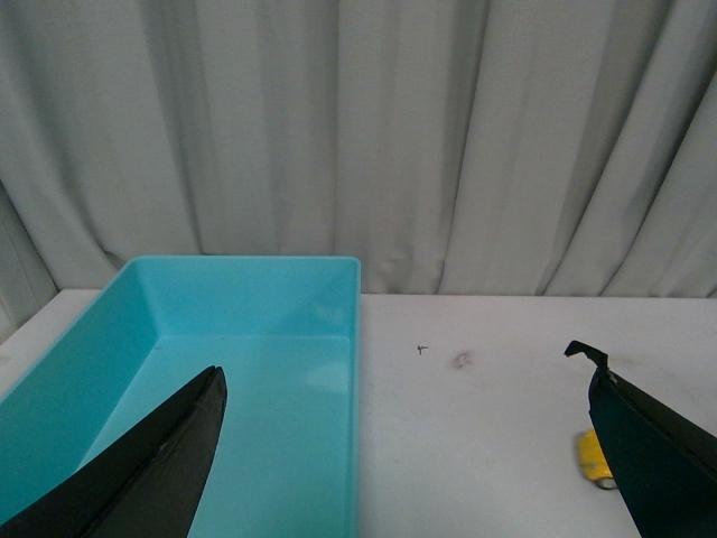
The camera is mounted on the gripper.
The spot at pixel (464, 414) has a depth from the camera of 43 cm.
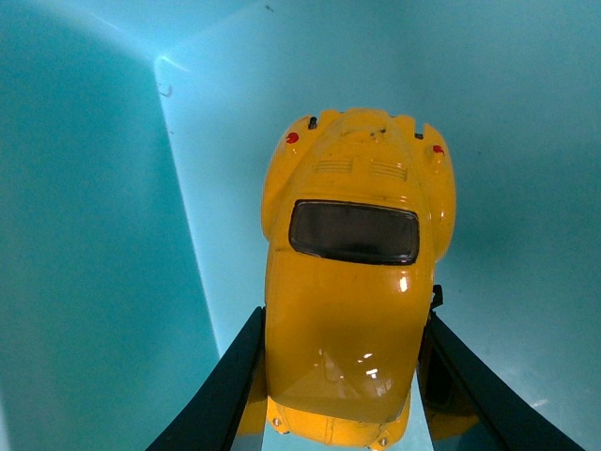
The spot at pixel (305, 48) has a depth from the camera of 18 cm.
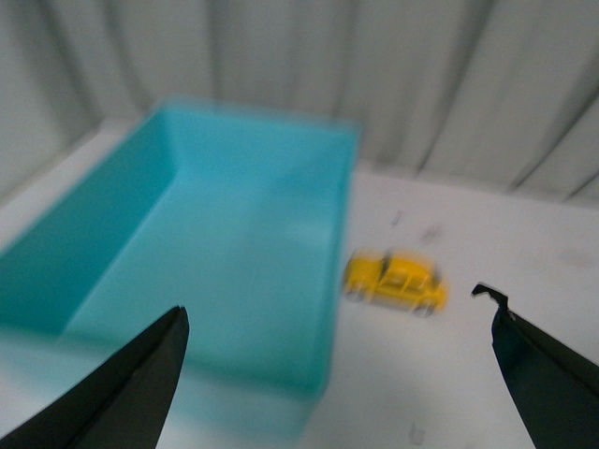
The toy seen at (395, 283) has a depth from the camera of 36 cm.
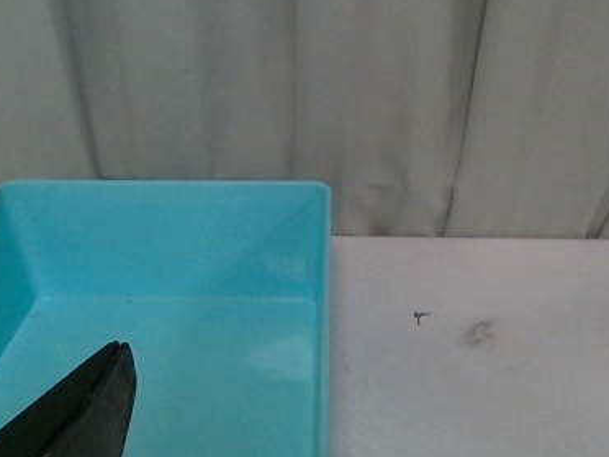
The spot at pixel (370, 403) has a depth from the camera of 43 cm.
